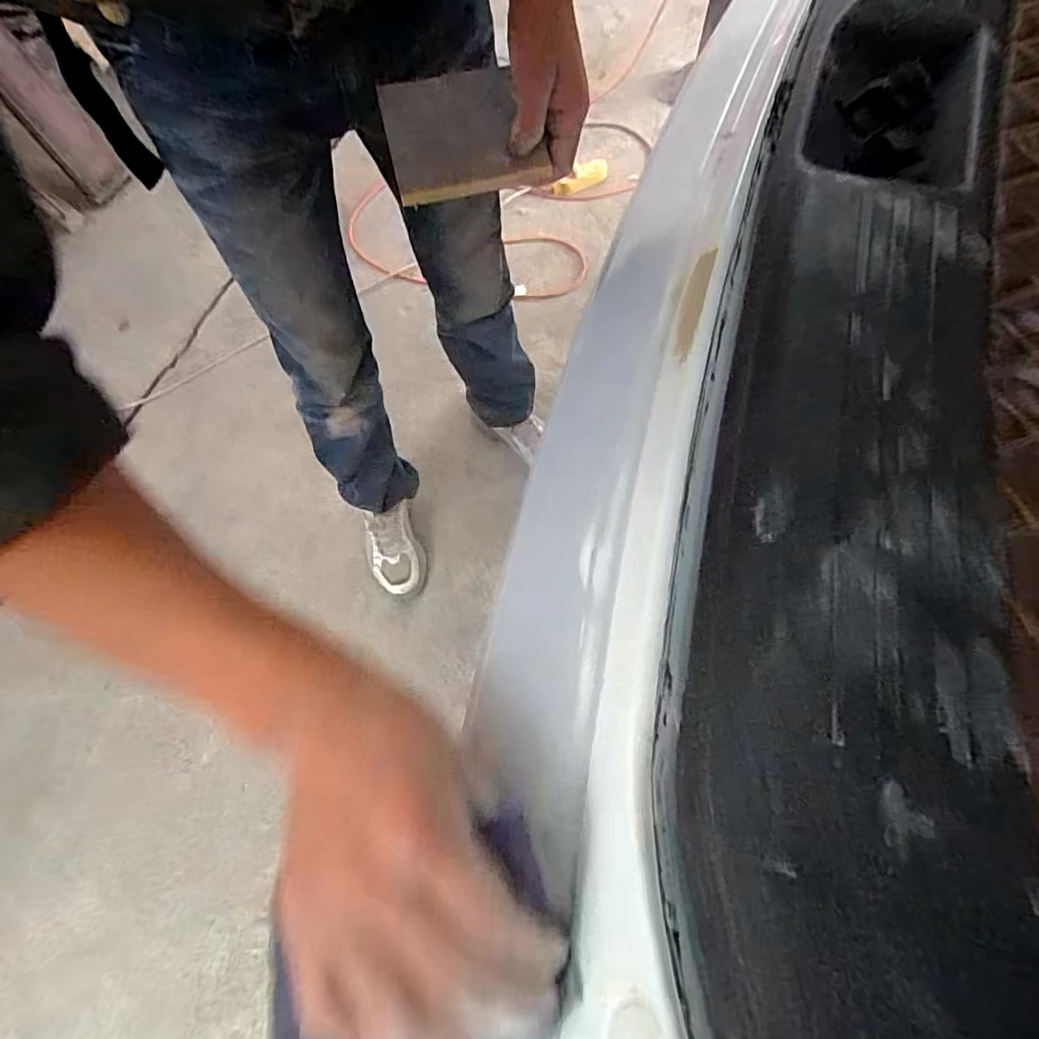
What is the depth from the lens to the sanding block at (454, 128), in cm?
41.7
